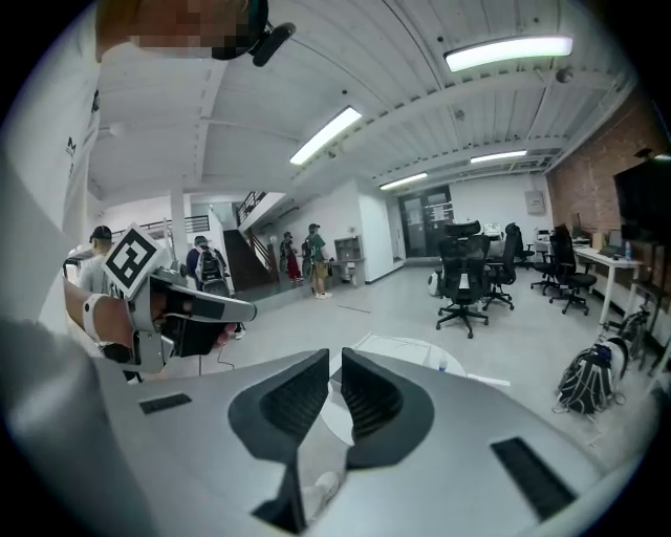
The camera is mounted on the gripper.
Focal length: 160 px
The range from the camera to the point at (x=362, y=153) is 2.54 m.
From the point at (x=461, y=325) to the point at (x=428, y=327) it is 0.40 m.
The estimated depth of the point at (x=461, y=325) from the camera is 1.50 m.
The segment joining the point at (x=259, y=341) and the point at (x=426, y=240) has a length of 5.21 m.
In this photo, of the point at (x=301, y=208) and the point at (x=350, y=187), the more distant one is the point at (x=301, y=208).
